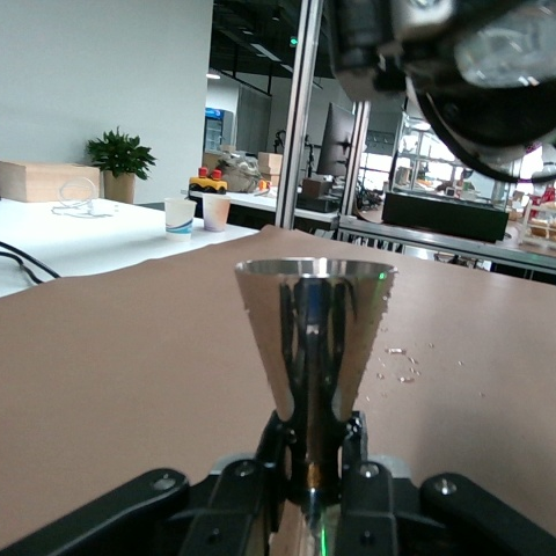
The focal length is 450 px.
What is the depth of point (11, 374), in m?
0.366
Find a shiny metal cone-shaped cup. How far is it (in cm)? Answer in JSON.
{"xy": [314, 309], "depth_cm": 10.5}
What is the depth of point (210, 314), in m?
0.562
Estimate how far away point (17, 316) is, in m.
0.469
